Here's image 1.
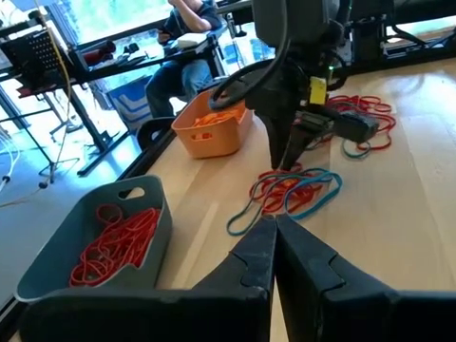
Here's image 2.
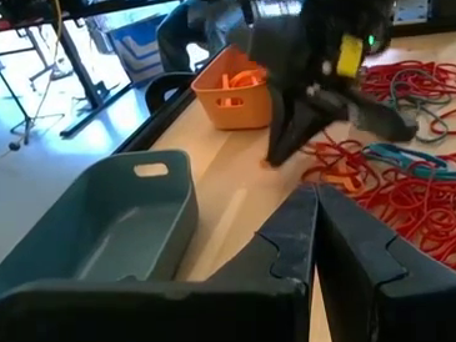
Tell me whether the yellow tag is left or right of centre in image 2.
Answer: right
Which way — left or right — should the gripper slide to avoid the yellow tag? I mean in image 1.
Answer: left
